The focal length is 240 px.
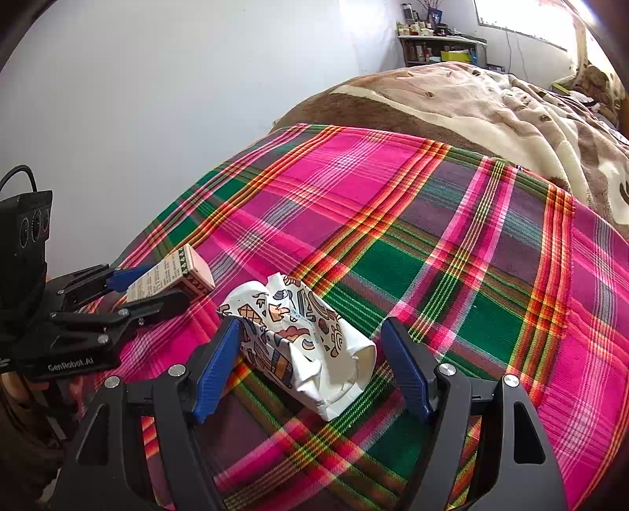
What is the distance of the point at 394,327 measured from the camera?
10.2 centimetres

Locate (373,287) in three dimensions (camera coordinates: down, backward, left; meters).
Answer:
(0.015, -0.139, -0.038)

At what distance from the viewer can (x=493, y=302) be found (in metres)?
0.109

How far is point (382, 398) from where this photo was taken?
0.327 ft

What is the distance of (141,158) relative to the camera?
32.02 inches

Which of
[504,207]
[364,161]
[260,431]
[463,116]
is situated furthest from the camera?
[463,116]

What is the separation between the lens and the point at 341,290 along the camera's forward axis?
0.471 feet

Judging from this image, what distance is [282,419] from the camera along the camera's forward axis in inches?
4.15

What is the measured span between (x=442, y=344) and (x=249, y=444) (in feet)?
0.375

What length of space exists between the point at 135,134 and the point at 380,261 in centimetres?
112.6

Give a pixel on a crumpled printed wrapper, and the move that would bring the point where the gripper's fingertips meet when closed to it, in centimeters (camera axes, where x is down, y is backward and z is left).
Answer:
[303,338], offset (-0.2, 2.5, 0.3)

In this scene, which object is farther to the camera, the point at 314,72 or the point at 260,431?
the point at 314,72

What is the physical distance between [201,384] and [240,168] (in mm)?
282

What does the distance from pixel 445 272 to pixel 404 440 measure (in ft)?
0.321

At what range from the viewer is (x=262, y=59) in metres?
0.897

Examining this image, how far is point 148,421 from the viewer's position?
0.374 feet

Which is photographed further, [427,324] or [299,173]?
[299,173]

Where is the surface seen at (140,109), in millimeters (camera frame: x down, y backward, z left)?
(-649, -690, 715)
